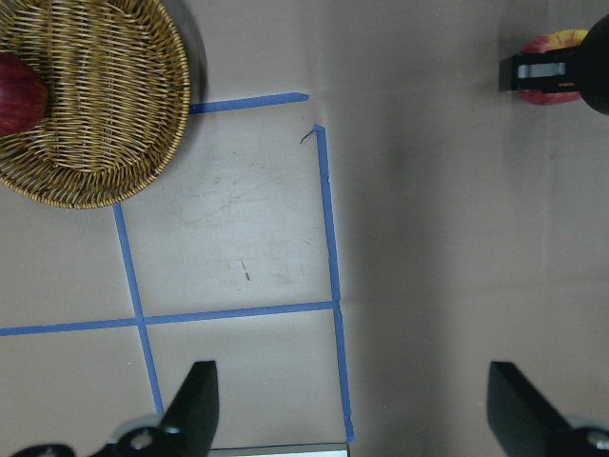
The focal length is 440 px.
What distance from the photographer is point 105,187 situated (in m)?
0.47

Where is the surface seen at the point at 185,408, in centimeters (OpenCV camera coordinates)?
(-3.3, 4.8, 11.6)

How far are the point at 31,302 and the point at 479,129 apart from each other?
54.8cm

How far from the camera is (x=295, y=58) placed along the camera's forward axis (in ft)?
1.48

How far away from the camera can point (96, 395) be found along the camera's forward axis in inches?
21.72

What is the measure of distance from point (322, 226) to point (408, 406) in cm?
25.1

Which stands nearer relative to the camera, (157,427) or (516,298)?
(157,427)

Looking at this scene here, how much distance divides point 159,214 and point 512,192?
38.9 cm

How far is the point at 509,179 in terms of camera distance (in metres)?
0.47

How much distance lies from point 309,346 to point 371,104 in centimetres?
28.6

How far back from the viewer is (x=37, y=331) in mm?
533

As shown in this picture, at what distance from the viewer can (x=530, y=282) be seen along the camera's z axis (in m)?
0.50

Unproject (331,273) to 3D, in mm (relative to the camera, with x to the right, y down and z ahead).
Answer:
(26, 53, 504)

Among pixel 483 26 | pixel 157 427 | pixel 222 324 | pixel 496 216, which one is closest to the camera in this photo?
pixel 157 427

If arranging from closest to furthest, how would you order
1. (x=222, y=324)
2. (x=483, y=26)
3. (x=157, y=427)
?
(x=157, y=427) → (x=483, y=26) → (x=222, y=324)

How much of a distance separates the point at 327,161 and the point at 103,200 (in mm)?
239

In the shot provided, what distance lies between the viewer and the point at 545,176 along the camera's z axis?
471 mm

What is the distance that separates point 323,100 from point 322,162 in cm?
6.4

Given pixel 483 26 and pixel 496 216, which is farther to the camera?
pixel 496 216

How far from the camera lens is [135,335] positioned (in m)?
0.53

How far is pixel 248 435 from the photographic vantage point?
558 mm

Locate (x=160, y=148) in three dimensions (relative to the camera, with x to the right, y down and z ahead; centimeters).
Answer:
(-15.4, -8.3, 45.7)
